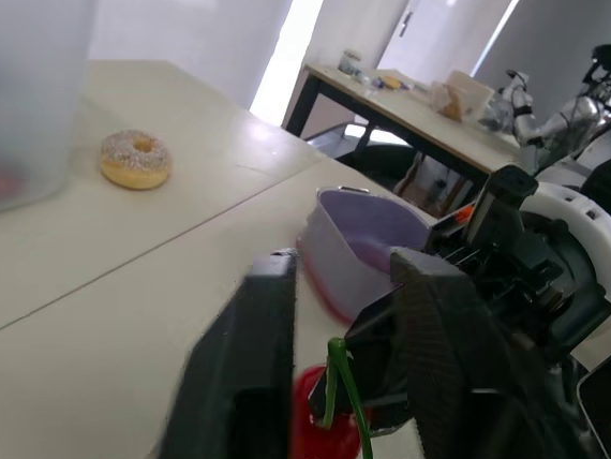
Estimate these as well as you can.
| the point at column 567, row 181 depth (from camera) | 18 cm. |
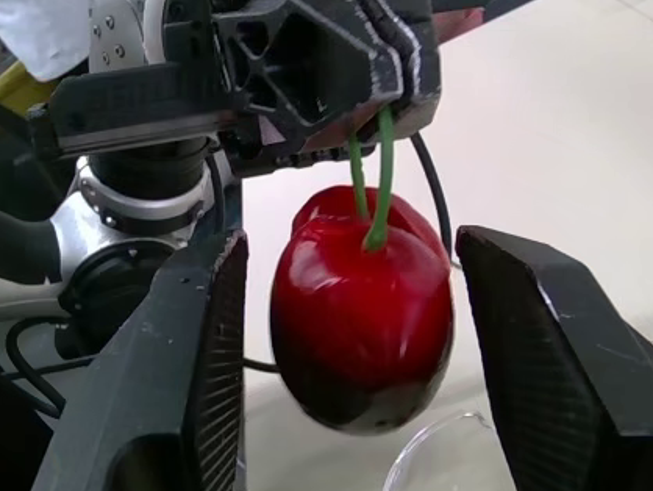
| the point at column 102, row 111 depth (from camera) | 14 cm. |
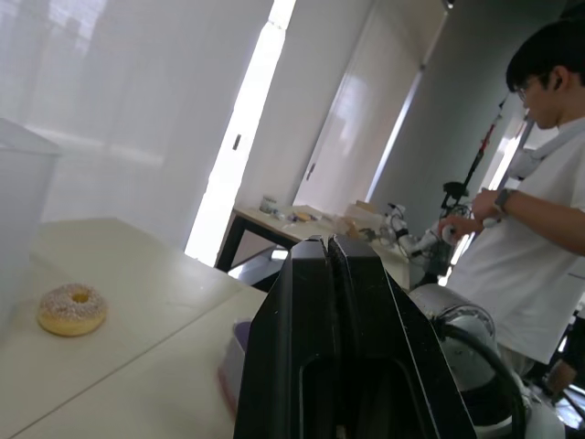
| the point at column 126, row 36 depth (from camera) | 85 cm. |
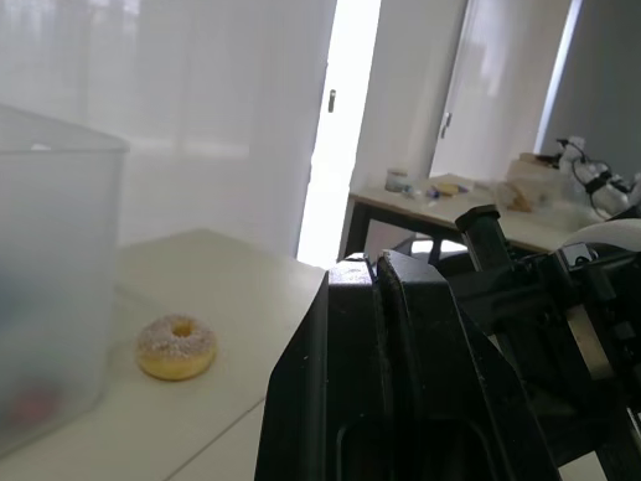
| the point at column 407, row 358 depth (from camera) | 6 cm. |
